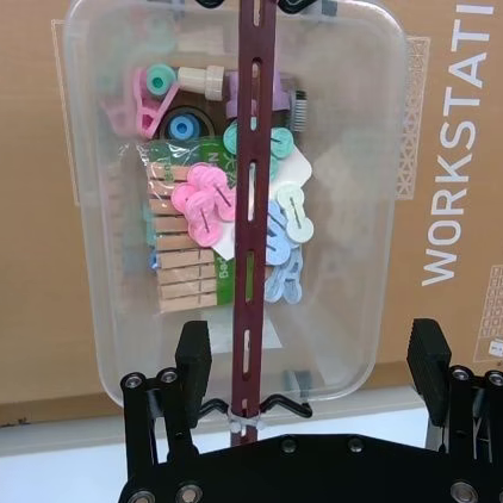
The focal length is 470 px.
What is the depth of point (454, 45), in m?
0.426
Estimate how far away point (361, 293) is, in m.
0.341
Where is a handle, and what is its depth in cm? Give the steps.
Position in the image: (247, 215)
Opposite edges: (235, 210), (267, 211)
Apparent span = √((267 − 235)² + (211 − 210)²) = 32 px
Physical span ≈ 1.8 cm
Distance from the camera = focal length × physical span / apparent span = 470 × 1.8 / 32 = 26.4 cm
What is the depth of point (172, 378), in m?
0.155
